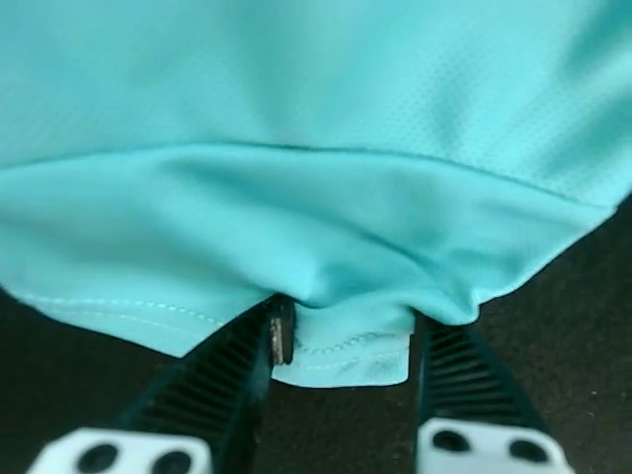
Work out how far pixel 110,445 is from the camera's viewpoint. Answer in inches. Roughly 2.9 in from the viewpoint.
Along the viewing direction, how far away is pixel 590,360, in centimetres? It's roughly 13.5 cm from the lens.
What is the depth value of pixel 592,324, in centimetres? About 13.0 cm.
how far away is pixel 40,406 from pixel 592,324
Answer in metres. I get 0.180 m.
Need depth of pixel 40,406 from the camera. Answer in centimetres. The depth is 15.2 cm.
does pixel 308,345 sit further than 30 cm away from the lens nope
